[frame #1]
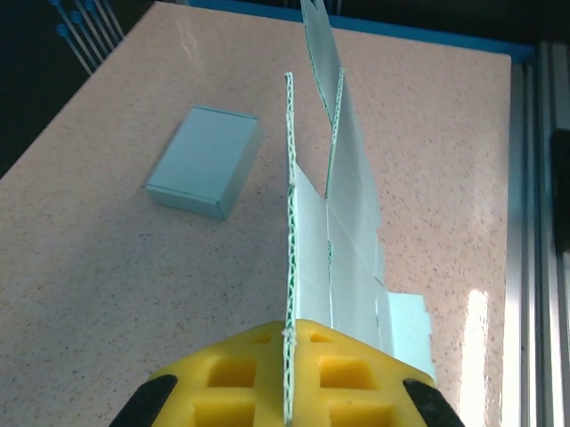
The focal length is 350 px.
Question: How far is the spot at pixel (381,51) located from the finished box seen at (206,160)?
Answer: Straight line: 0.386 m.

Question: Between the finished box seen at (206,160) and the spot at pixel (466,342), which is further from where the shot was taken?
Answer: The farther one is the finished box seen at (206,160).

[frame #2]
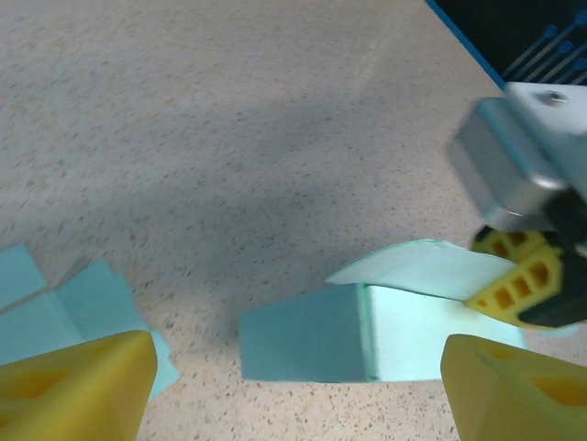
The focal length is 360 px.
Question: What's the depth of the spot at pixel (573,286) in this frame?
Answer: About 0.141 m from the camera.

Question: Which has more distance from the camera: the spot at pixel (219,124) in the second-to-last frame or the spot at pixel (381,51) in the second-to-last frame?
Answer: It's the spot at pixel (381,51) in the second-to-last frame.

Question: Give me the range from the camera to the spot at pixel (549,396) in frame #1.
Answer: I'd say 0.341 m.

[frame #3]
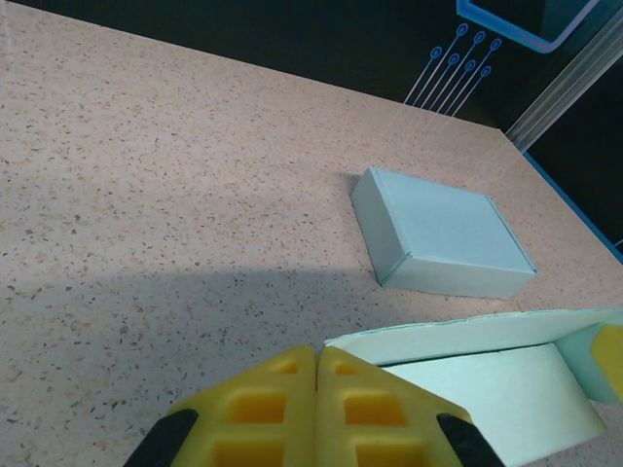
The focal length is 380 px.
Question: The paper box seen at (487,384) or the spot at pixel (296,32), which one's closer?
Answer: Closer: the paper box seen at (487,384)

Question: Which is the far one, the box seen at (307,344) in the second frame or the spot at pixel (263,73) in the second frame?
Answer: It's the spot at pixel (263,73) in the second frame.

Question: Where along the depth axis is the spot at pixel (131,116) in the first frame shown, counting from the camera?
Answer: 0.564 m.

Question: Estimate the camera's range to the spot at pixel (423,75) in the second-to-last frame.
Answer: Its depth is about 0.544 m.

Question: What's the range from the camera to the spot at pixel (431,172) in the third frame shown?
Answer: It's 0.481 m away.

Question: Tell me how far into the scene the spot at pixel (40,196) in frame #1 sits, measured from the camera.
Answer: About 0.493 m from the camera.

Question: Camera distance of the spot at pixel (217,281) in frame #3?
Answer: Somewhere near 0.251 m.

